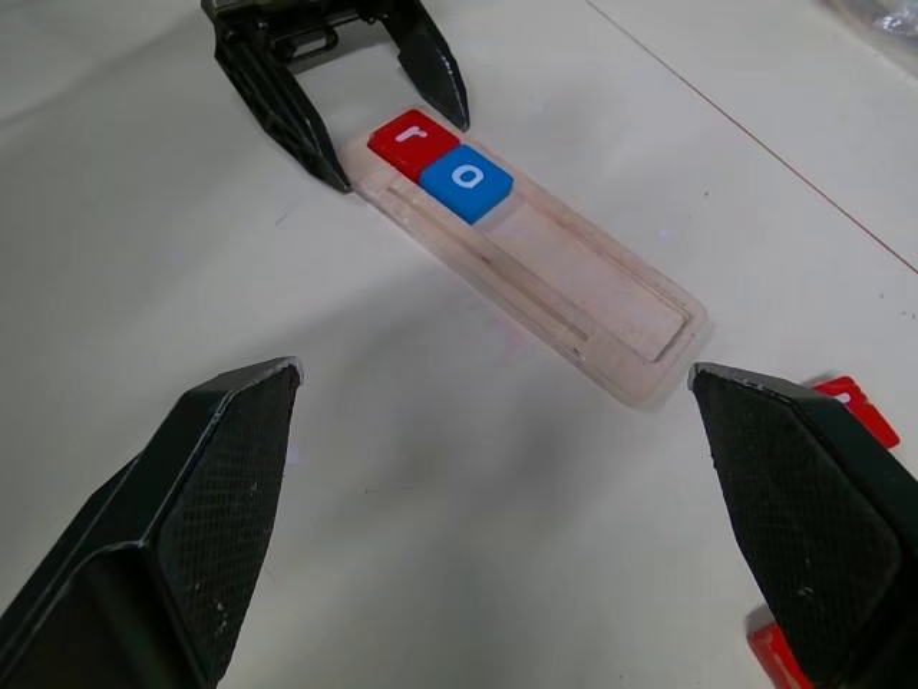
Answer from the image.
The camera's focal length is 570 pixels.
Query: Would a finger opening of 2 inches be wide enough for the blue block at <464, 180>? Answer in JSON.
Result: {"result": true}
Query: Toward the red block at <412, 142>, how far does the blue block at <464, 180> need to go in each camera direction: left/right, up/down, forward/back? Give it in inches. Positive means left and up and forward. Answer in JSON.
Result: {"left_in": 0.9, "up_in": 0.8, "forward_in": 0.3}
